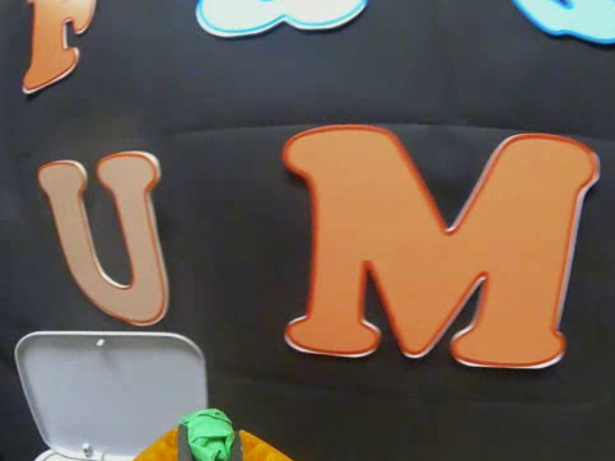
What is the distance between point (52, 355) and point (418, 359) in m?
0.411

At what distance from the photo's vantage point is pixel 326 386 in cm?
50.2

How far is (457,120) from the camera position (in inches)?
16.35

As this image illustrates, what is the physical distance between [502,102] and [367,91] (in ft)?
0.505

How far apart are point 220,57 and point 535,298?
0.494 m

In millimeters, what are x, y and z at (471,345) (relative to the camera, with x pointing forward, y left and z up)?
(440, -198, -142)

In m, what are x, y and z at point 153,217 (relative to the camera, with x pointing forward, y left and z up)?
(0.534, 0.207, 0.022)

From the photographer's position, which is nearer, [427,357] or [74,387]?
[74,387]

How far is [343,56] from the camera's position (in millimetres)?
443

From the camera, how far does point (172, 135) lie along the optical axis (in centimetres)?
51.1

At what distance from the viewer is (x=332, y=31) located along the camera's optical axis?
445mm

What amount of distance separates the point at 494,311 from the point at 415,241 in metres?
0.128

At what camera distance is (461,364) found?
1.495 ft

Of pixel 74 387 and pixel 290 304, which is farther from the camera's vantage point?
pixel 290 304

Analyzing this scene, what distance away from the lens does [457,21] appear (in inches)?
15.57

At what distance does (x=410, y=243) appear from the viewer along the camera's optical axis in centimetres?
44.8

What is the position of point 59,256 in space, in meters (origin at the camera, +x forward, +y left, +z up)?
(0.588, 0.401, -0.044)

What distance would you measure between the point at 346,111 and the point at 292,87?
0.240ft

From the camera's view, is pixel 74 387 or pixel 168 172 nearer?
pixel 74 387

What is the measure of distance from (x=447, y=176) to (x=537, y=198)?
106 mm

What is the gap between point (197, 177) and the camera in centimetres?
51.0
